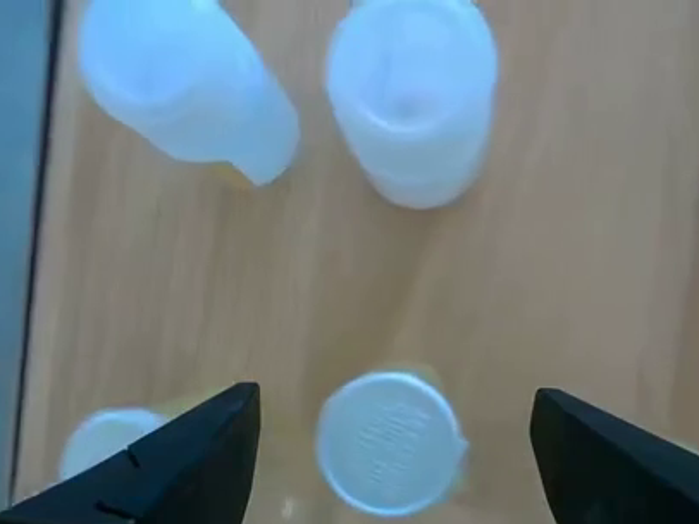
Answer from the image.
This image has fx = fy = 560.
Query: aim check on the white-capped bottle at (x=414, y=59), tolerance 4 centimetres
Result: no
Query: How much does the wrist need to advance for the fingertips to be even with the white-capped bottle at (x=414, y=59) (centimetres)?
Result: around 1.4 centimetres
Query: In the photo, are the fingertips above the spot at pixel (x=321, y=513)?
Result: yes
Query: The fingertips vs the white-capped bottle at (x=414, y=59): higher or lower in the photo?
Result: lower
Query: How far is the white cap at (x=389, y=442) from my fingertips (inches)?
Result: around 0.3 inches
